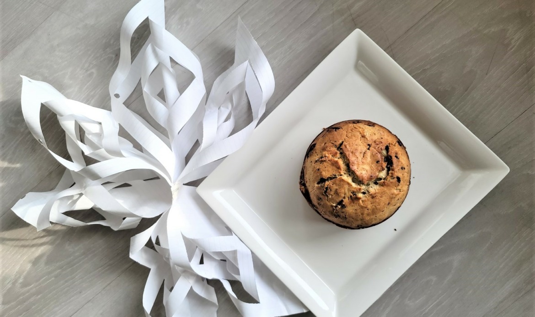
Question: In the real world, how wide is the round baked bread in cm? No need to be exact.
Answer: Looks like 8 cm.

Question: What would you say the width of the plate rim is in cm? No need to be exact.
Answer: That'd be about 18 cm.

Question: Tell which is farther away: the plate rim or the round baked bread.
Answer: the plate rim

